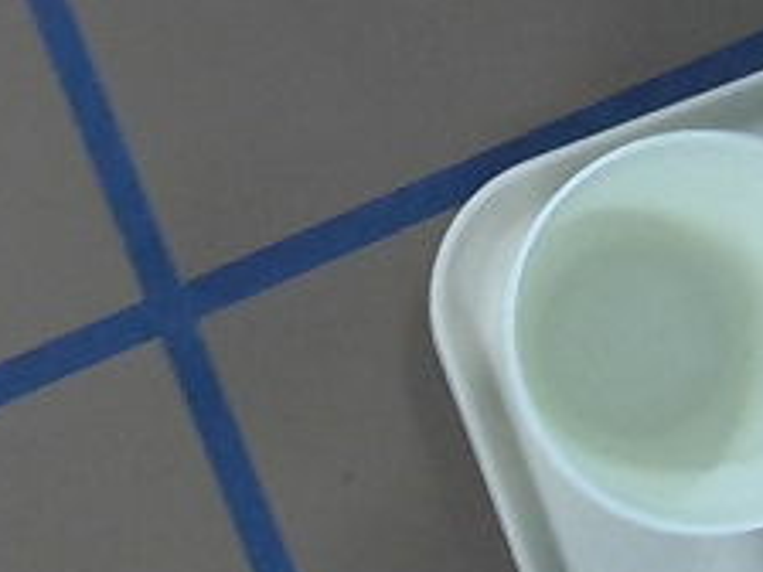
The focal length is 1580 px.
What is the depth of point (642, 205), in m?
0.388
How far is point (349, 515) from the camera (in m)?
0.388
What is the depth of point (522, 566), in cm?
37.6
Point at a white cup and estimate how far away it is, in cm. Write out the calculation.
Pixel: (703, 308)
Endpoints: (701, 131), (701, 532)
Size in pixels = 532 - 131 = 401 px
Real size ≈ 9.0 cm
Depth = focal length · real size / size in pixels = 1580 · 9.0 / 401 = 35.5 cm
